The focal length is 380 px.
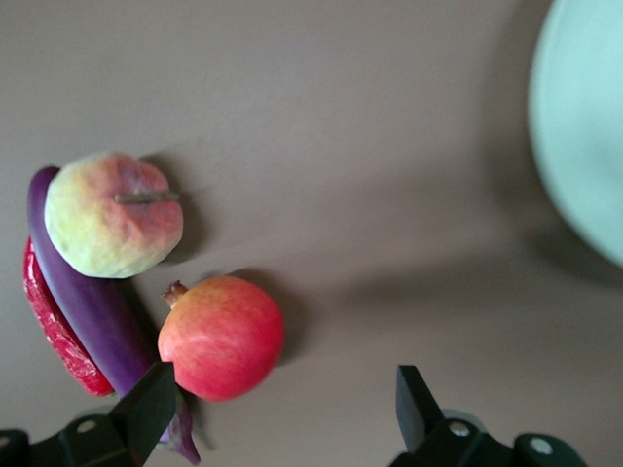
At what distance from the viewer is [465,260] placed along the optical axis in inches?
9.78

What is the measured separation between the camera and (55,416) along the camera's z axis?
33.1 cm

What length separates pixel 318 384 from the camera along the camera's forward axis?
0.936 ft

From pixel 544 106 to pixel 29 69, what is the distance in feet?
1.104

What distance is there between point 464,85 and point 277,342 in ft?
0.644

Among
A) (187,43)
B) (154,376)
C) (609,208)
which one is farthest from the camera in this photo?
(187,43)

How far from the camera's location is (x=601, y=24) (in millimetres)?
203

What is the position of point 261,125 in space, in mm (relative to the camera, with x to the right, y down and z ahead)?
(-35, -73, 250)

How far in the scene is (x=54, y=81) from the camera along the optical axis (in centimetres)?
26.4

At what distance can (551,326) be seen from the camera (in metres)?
0.249

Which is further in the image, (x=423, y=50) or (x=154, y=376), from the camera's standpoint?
(x=423, y=50)

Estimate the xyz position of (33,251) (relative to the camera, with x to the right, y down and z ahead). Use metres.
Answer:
(-0.205, 0.012, 0.273)

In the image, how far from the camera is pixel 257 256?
270mm

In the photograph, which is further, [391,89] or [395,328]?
[395,328]

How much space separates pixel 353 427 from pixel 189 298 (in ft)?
0.542

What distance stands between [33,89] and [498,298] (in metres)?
0.357

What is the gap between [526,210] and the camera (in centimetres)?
23.5

